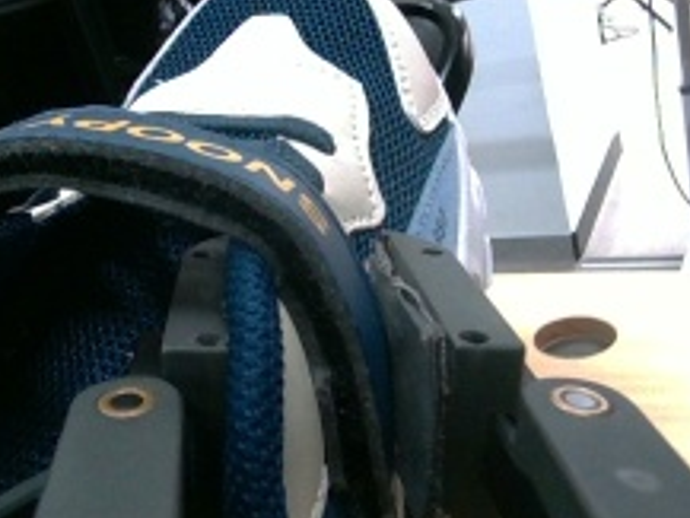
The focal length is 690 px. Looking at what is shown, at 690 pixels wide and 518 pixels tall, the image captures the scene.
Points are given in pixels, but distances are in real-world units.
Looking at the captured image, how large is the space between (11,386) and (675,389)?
1.229ft

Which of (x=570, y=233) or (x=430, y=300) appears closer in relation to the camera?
(x=430, y=300)

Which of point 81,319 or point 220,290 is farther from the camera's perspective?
point 81,319

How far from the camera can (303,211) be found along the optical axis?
0.262 feet

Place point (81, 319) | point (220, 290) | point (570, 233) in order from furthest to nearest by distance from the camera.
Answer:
1. point (570, 233)
2. point (81, 319)
3. point (220, 290)

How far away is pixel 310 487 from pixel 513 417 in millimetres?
25

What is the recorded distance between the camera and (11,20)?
4.454ft

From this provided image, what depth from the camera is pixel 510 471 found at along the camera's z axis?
7.5cm

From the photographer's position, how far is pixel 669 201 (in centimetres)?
197.3

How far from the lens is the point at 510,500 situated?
7.6cm

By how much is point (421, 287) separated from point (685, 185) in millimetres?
2128

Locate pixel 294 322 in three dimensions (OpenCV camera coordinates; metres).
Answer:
(-0.006, 0.008, 0.083)

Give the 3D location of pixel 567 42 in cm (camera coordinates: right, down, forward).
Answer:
(54.6, -54.0, 180.2)

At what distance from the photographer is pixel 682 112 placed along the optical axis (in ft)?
5.327

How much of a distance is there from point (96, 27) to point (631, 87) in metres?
1.470

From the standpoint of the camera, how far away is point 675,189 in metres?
2.026

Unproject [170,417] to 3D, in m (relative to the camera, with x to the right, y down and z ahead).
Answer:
(-0.017, 0.015, 0.064)

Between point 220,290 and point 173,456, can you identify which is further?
point 220,290

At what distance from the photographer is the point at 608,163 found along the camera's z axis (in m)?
2.136

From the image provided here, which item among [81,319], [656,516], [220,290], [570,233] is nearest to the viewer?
[656,516]

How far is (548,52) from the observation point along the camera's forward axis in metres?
1.680

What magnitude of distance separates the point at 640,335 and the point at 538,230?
144.4 cm

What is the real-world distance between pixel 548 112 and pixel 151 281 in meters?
1.686
